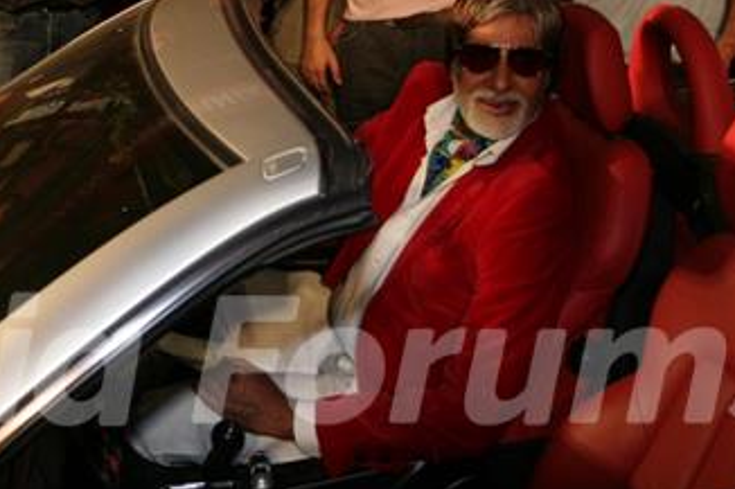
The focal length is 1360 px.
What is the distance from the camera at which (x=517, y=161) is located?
244cm

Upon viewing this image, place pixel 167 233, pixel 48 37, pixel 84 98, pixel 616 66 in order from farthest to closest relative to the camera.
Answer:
pixel 48 37 → pixel 616 66 → pixel 84 98 → pixel 167 233

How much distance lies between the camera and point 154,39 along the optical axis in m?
2.13

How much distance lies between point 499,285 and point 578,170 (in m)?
0.35

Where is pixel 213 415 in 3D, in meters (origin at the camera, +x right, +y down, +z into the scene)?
(-0.25, 0.27, 2.19)

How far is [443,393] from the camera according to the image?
7.41 feet

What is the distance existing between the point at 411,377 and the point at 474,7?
73cm

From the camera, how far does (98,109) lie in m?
2.01

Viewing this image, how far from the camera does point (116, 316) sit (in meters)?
1.53

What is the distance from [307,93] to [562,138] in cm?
94

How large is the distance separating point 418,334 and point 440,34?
1917mm

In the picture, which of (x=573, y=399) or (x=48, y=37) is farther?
(x=48, y=37)

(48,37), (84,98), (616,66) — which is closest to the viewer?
(84,98)

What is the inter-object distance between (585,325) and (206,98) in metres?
0.88

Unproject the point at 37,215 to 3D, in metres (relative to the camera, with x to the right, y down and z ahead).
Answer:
(-0.44, -0.04, 1.79)

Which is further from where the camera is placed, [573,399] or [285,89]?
[573,399]

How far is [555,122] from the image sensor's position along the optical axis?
267 cm

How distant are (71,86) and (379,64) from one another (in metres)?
2.13

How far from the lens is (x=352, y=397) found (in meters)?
2.22

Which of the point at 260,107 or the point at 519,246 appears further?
the point at 519,246

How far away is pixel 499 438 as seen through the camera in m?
2.25

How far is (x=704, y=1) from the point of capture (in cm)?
387

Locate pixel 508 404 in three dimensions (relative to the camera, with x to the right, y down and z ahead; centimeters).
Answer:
(23, 26, 227)
